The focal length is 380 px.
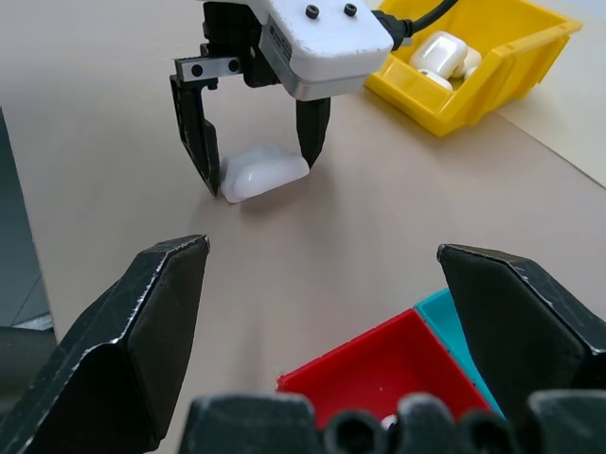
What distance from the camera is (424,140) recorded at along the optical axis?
318 mm

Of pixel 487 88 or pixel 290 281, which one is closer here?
pixel 290 281

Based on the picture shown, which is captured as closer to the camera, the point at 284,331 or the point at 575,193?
the point at 284,331

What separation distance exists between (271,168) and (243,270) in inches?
2.83

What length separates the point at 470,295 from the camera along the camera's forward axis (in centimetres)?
8.7

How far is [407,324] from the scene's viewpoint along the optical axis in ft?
0.545

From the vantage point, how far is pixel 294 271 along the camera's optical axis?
0.222 metres

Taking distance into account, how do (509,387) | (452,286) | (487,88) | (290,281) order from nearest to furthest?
(509,387), (452,286), (290,281), (487,88)

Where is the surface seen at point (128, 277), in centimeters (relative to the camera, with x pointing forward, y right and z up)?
(6.8, -3.1, -0.9)

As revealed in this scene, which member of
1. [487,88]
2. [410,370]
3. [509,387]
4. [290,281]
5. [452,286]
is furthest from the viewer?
[487,88]

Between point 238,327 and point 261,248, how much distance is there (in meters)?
0.054

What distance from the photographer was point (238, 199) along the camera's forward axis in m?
0.245

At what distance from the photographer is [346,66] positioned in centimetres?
15.8

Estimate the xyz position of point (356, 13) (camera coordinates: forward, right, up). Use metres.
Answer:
(0.163, 0.026, 0.095)

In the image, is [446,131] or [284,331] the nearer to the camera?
[284,331]

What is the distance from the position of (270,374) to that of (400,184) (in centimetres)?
16.9

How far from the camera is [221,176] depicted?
0.820 ft

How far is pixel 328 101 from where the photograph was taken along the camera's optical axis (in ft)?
0.810

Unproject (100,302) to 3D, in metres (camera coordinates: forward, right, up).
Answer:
(0.064, -0.034, -0.013)

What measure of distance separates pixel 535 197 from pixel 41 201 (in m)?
0.355

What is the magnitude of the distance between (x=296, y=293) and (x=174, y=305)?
0.143 meters

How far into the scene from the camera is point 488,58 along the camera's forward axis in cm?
27.0

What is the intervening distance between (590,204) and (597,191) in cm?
2.2
